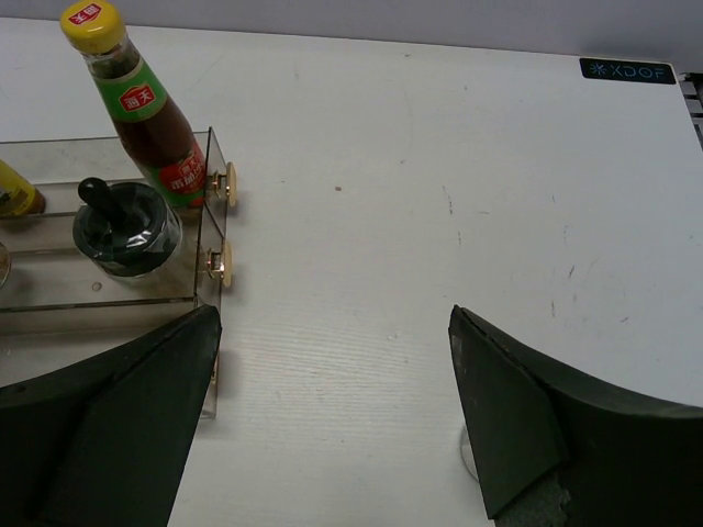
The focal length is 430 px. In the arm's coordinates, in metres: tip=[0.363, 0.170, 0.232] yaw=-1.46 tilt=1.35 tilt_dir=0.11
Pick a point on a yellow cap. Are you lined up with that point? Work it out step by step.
Yellow cap: pixel (91, 24)
Where the gripper would land if lowered vertically: (344, 411)
Gap right in the picture ≈ -0.144 m
Gap up in the picture ≈ 0.181 m
Picture right, in the arm's axes = (cos(yaw), sin(yaw)) = (cos(-1.46), sin(-1.46)) = (0.111, -0.994)
Picture up, in the arm's axes = (-sin(yaw), cos(yaw)) = (0.994, 0.111)
Move = gap right · picture right + gap up · picture up = -0.144 · (0.111, -0.994) + 0.181 · (0.994, 0.111) = (0.164, 0.163) m
New position = tip + move = (0.363, 0.170) + (0.164, 0.163) = (0.527, 0.333) m
Length of the move = √(0.164² + 0.163²) = 0.231 m
Lined up (within 0.02 m)? 0.231 ≥ 0.02, so no
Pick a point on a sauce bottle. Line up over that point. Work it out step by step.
Sauce bottle: pixel (155, 132)
Where the gripper would land if lowered vertically: (344, 411)
Gap right in the picture ≈ -0.137 m
Gap up in the picture ≈ 0.173 m
Picture right, in the arm's axes = (cos(yaw), sin(yaw)) = (cos(-1.46), sin(-1.46)) = (0.111, -0.994)
Picture up, in the arm's axes = (-sin(yaw), cos(yaw)) = (0.994, 0.111)
Move = gap right · picture right + gap up · picture up = -0.137 · (0.111, -0.994) + 0.173 · (0.994, 0.111) = (0.157, 0.155) m
New position = tip + move = (0.363, 0.170) + (0.157, 0.155) = (0.520, 0.325) m
Length of the move = √(0.157² + 0.155²) = 0.221 m
Lined up to begin with (within 0.02 m)? 0.221 ≥ 0.02, so no
